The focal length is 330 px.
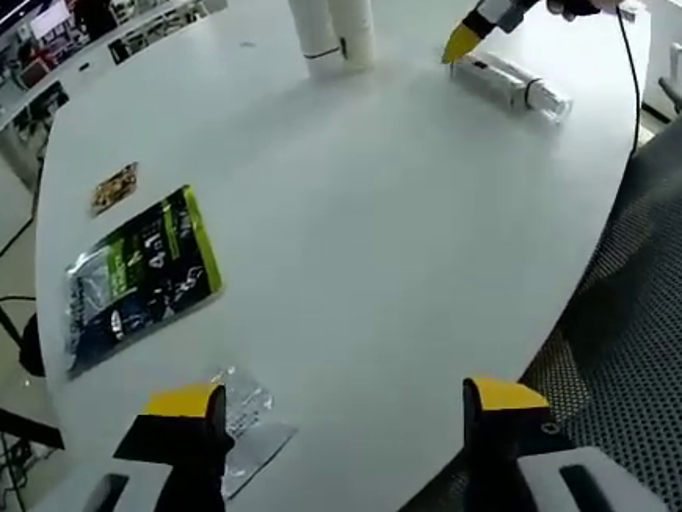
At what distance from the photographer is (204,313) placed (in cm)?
19.0

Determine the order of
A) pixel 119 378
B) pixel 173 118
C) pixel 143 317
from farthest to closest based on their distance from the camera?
1. pixel 173 118
2. pixel 143 317
3. pixel 119 378

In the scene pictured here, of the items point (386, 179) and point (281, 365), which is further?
point (386, 179)

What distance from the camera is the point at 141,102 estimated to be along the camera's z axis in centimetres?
42.0

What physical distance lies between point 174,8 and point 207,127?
2372 millimetres

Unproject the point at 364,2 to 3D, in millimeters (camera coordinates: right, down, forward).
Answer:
(26, -275, 282)

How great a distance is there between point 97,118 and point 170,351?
0.521 meters

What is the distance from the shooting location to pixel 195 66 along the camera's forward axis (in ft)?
1.536

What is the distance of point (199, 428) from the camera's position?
3.16 inches

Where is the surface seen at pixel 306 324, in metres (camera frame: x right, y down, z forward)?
(-0.019, 0.038, 0.180)

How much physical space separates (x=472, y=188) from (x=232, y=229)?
173 millimetres

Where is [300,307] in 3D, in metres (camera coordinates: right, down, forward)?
(-0.023, 0.030, 0.186)

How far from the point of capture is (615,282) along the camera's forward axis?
167 millimetres

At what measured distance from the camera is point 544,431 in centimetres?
7.0

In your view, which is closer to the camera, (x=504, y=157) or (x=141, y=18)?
(x=504, y=157)

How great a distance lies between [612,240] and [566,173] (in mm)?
67

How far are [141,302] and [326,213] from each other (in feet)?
0.475

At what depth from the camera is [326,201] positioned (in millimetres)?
231

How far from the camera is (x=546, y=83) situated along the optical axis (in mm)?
247

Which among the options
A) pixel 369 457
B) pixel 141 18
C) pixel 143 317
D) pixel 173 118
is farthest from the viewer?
pixel 141 18

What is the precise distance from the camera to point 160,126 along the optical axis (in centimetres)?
34.7

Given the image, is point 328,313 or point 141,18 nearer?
point 328,313

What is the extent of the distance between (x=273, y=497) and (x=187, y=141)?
0.324m
